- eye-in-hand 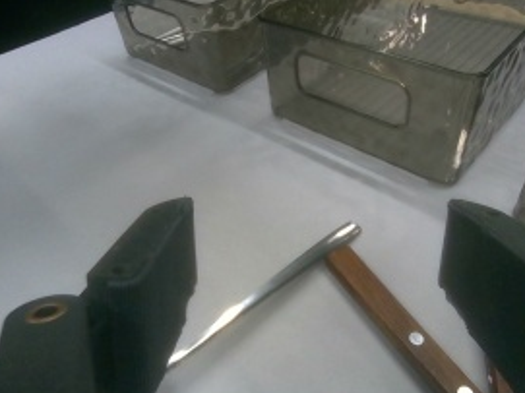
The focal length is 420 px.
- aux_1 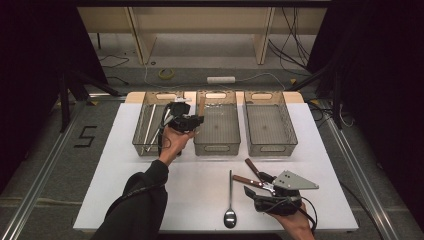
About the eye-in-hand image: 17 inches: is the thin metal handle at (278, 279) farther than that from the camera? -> no
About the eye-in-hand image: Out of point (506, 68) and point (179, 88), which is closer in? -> point (506, 68)
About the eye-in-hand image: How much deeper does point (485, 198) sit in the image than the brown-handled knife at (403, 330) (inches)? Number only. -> 2.5
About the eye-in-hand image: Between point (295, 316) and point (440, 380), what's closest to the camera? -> point (440, 380)
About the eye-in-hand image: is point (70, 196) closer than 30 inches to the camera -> yes
